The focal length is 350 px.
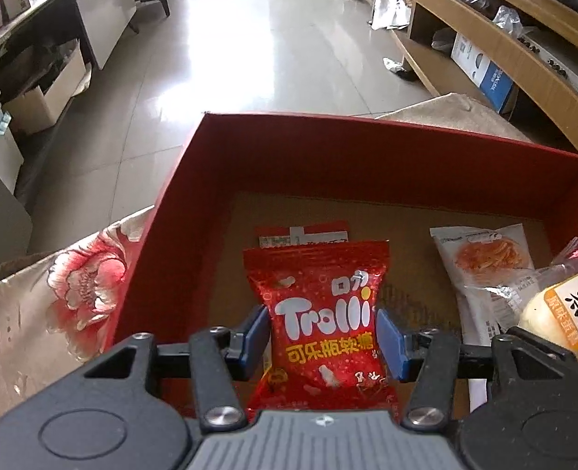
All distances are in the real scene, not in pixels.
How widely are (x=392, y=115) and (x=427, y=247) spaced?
148mm

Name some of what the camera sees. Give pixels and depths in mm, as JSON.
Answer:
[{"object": "red cardboard box", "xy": [367, 153], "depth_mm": 215}, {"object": "red Trolli gummy bag", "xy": [326, 320], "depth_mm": 152}, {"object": "flowered cloth", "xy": [85, 278], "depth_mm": 228}]

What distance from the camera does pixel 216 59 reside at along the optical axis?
97.6 centimetres

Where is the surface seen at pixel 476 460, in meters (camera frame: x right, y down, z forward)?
(0.030, 0.038, 0.042)

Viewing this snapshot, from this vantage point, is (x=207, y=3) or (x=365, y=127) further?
(x=207, y=3)

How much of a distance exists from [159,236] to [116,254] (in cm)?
9.4

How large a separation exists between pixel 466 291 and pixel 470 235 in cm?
3.8

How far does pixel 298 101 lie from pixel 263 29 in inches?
20.88

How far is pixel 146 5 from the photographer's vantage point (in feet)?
4.79

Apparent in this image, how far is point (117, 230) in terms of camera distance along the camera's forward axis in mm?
249

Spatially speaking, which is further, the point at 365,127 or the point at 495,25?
the point at 495,25

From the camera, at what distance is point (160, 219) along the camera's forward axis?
0.17m

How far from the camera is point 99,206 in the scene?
64.7 cm

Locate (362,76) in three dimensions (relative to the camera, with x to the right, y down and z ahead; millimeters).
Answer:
(197, -442, 869)

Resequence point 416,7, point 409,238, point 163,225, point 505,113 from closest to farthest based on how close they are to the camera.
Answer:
point 163,225 → point 409,238 → point 505,113 → point 416,7

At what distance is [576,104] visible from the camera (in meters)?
0.29

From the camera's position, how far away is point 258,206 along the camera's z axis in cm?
25.1

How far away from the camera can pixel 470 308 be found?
17.7 cm
